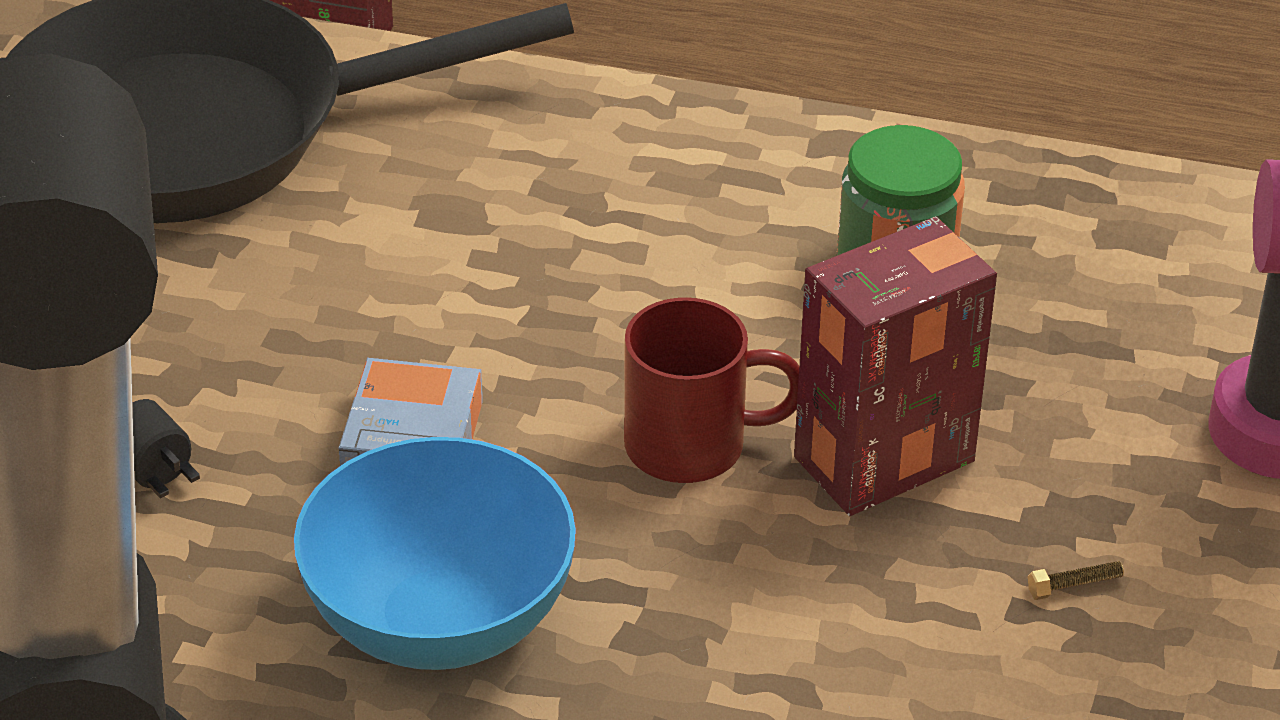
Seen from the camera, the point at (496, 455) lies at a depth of 5.6 ft.
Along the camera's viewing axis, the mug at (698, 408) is 5.7 ft out.
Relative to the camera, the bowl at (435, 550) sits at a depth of 5.7 ft.
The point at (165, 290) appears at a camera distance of 6.3 ft.
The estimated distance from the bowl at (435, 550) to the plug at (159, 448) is 0.6 ft.
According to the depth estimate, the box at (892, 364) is 5.5 ft from the camera.
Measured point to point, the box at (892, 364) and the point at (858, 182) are 0.7 ft apart.
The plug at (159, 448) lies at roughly 5.7 ft from the camera.
